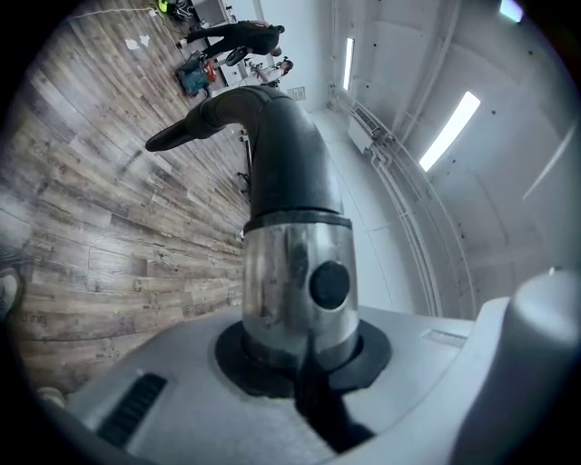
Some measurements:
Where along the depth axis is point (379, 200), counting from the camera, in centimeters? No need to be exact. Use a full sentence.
The estimated depth of point (379, 200) from the camera is 265 cm.
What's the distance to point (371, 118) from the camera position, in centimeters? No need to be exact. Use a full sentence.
Point (371, 118) lies at roughly 225 cm from the camera.
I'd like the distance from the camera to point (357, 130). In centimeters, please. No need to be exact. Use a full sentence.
Point (357, 130) sits 270 cm from the camera.
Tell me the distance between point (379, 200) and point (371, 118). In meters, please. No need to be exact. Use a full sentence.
The distance separating point (379, 200) and point (371, 118) is roughly 1.80 m.
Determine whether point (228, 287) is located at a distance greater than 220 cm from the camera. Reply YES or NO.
NO.
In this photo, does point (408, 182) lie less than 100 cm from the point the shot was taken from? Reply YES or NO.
NO.
